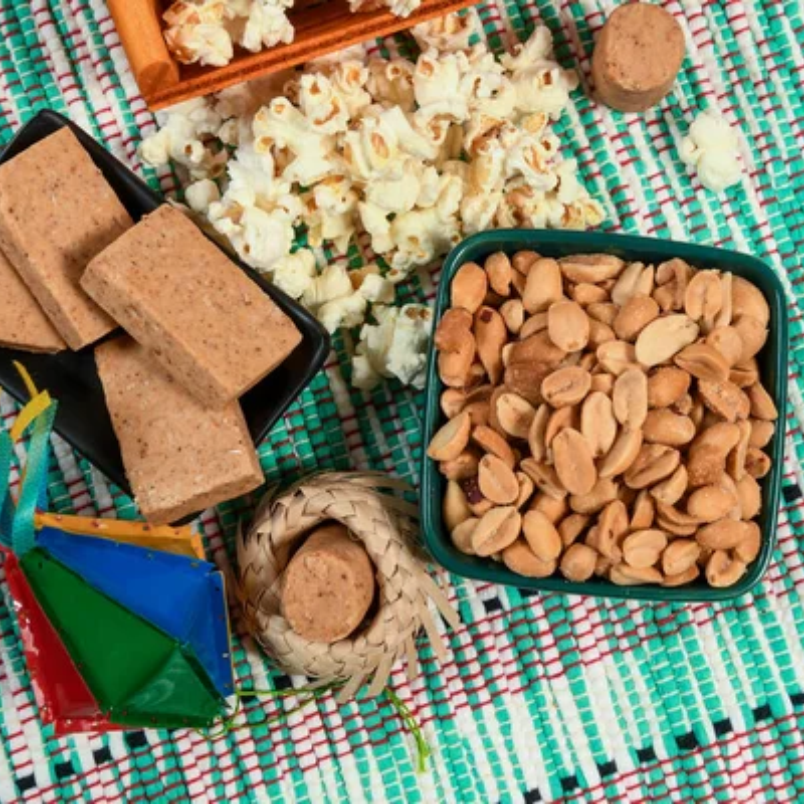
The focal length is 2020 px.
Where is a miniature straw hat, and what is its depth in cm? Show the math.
Pixel: (390, 569)
Opposite edges: (296, 483), (386, 680)
Size in pixels = sqrt((386 - 296)^2 + (680 - 483)^2) = 217 px
True size: about 6.8 cm
Distance from the camera = focal length * true size / size in pixels = 2020 * 6.8 / 217 = 63.3 cm
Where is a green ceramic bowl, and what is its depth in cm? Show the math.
Pixel: (630, 254)
Opposite edges: (545, 587), (666, 242)
Size in pixels = sqrt((666 - 545)^2 + (587 - 242)^2) = 366 px
True size: about 11.4 cm
Distance from the camera = focal length * true size / size in pixels = 2020 * 11.4 / 366 = 62.9 cm
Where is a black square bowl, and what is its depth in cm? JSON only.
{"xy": [79, 364], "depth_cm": 65.0}
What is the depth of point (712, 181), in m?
0.674
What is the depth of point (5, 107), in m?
0.682
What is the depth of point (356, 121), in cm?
64.1
